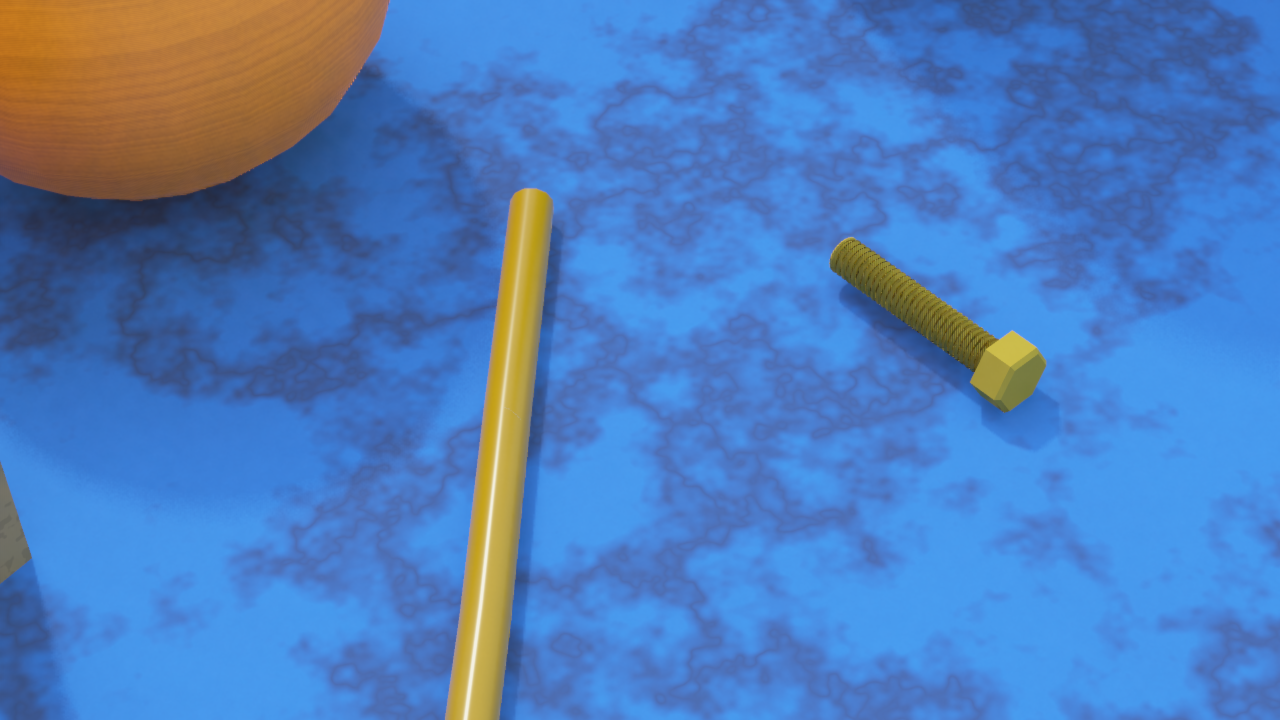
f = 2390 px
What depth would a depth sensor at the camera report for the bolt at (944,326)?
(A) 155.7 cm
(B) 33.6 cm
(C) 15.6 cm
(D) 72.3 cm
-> B
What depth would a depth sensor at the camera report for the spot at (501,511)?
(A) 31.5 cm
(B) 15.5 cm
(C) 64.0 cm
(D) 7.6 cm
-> A
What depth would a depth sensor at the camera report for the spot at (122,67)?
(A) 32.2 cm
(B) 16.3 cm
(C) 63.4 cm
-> A
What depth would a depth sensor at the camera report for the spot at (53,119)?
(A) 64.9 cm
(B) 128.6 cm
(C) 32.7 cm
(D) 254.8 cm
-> C
